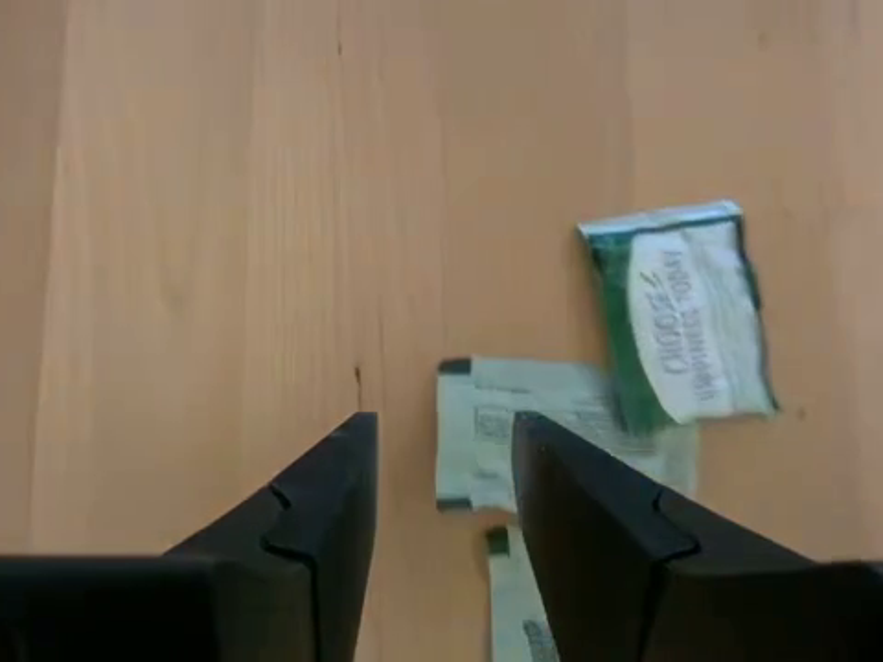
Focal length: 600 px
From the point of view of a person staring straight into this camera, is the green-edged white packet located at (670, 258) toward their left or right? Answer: left
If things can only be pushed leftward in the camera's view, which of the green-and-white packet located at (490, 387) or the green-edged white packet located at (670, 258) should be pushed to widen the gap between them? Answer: the green-and-white packet
